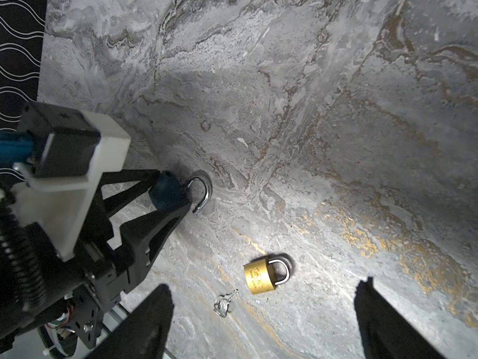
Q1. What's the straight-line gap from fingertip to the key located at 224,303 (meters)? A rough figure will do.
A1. 0.15

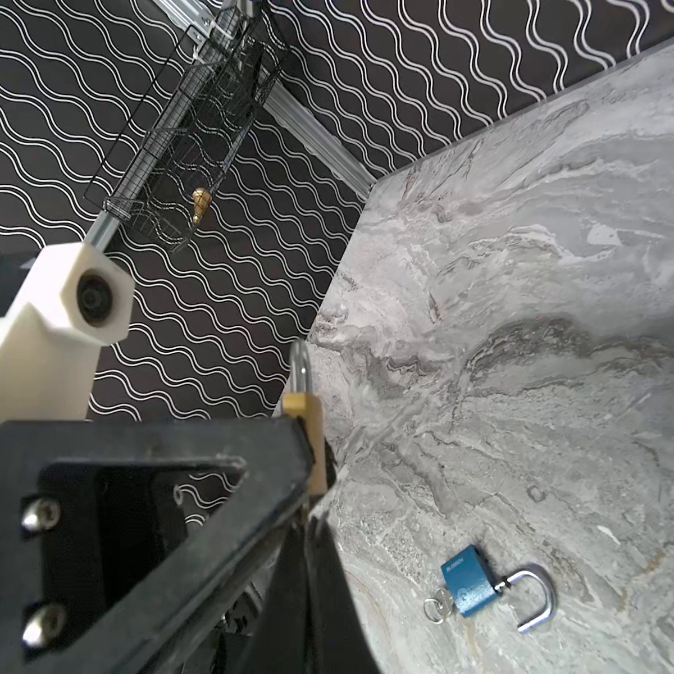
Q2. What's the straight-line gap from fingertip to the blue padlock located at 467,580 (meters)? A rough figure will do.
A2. 0.28

